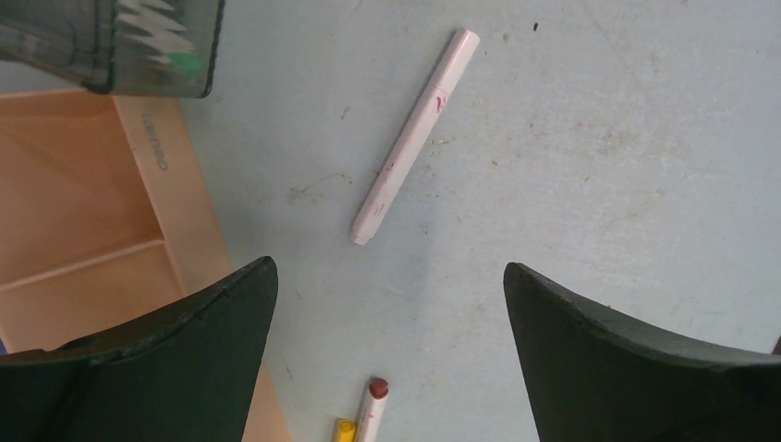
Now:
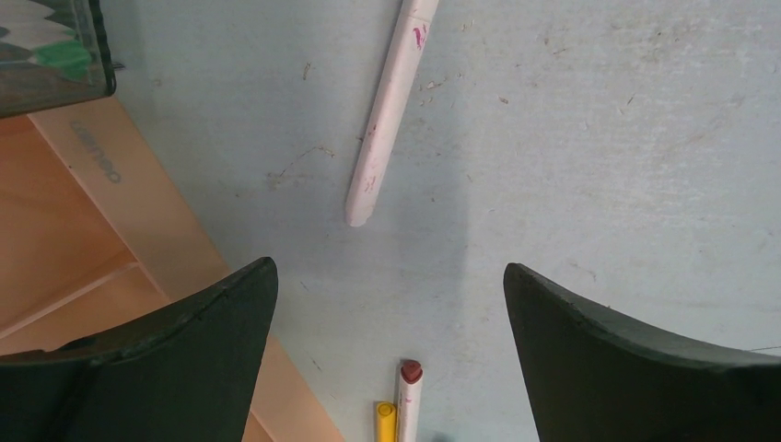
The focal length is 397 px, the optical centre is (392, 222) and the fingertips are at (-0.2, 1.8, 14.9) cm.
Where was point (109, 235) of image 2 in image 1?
[147, 212]
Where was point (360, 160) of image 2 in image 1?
[374, 189]
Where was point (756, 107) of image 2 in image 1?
[673, 199]
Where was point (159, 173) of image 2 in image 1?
[196, 171]
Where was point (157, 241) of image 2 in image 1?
[183, 227]
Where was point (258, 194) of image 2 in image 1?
[278, 205]
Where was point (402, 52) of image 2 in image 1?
[425, 111]
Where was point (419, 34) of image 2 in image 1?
[440, 102]
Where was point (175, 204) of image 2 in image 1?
[202, 201]
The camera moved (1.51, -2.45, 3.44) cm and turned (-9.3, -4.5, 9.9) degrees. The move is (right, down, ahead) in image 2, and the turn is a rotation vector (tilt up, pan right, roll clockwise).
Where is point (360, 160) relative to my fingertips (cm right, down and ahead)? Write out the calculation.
Match in image 1: (374, 189)
Lens distortion: small
With the camera's turn undone = (374, 189) rotated by (9.3, 4.5, -9.9) degrees = (394, 124)
Parallax in y = 124 − 160 = -36 px
Pixels from centre = 124 − 222 = -98 px
Depth = (focal length × move down − pixels from centre × move ahead) ÷ parallax = (397 × (-2.45) − (-98) × 3.44) ÷ (-36) = (-972.65 − (-337.12)) ÷ (-36) = -635.53 ÷ (-36) = 17.7 cm
Right of the camera = (x − centre x) × depth ÷ focal length = (360 − 392) × 17.7 ÷ 397 = -1.4 cm
Down from the camera = (y − centre y) × depth ÷ focal length = (160 − 222) × 17.7 ÷ 397 = -2.8 cm
Offset = (right, down, depth) − fingertips = (-1.4, -2.8, 17.7) − (-0.2, 1.8, 14.9) = (-1.2, -4.6, 2.8) cm
Between the fingers? no
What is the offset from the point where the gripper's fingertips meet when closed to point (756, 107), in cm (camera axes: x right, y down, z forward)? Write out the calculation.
Match in image 1: (673, 199)
Lens distortion: small
With the camera's turn undone = (673, 199) rotated by (9.3, 4.5, -9.9) degrees = (719, 74)
Parallax in x = 719 − 756 = -37 px
Pixels from centre = 719 − 392 = 327 px
Depth = (focal length × move right − pixels from centre × move ahead) ÷ parallax = (397 × 1.51 − 327 × 3.44) ÷ (-37) = (599.47 − 1124.88) ÷ (-37) = -525.41 ÷ (-37) = 14.2 cm
Right of the camera ≈ 13.2 cm
Down from the camera ≈ -4.1 cm
Offset = (right, down, depth) − fingertips = (13.2, -4.1, 14.2) − (-0.2, 1.8, 14.9) = (13.4, -5.9, -0.7) cm
Between the fingers? no
